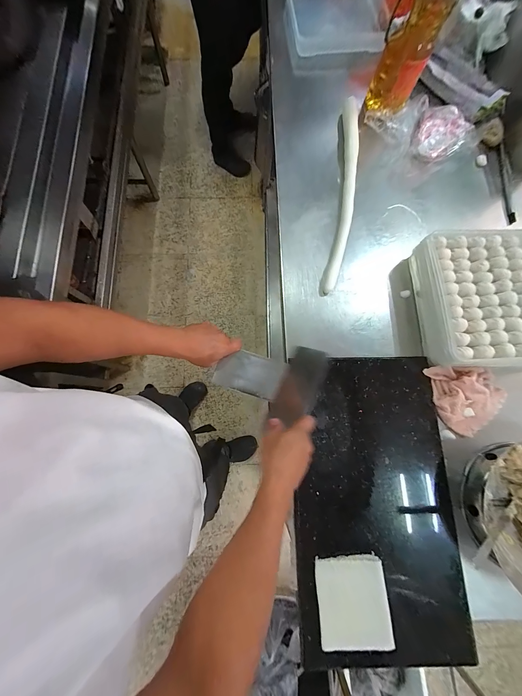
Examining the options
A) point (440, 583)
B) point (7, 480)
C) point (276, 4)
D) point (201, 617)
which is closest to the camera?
point (7, 480)

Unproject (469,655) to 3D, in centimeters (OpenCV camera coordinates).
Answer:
(35.8, 52.8, 46.8)

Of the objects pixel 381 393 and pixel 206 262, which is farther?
pixel 206 262

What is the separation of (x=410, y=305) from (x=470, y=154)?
49.7 cm

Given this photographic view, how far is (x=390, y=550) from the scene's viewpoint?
1.656ft

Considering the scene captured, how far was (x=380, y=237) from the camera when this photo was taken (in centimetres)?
66.9

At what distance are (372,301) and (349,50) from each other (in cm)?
84.2

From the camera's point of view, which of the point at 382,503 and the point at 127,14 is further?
the point at 127,14

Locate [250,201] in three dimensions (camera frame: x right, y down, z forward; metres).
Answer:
(-0.073, -0.946, 1.613)

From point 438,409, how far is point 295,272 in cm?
44.3

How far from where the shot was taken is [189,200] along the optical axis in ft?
5.335

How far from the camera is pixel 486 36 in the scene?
0.709 metres

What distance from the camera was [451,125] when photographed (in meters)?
0.684

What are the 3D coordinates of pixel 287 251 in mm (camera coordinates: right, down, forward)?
(66, -247, 642)

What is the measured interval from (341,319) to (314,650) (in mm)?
624

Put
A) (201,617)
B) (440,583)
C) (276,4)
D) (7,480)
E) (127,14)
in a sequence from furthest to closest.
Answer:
1. (127,14)
2. (276,4)
3. (440,583)
4. (201,617)
5. (7,480)

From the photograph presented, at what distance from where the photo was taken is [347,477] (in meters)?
0.527

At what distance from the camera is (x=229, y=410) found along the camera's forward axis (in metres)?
1.388

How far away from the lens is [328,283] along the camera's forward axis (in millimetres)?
635

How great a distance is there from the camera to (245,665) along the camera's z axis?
260 mm

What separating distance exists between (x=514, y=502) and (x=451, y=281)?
1.516 feet

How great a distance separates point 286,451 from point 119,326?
0.342 metres

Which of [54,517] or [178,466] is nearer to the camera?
[54,517]
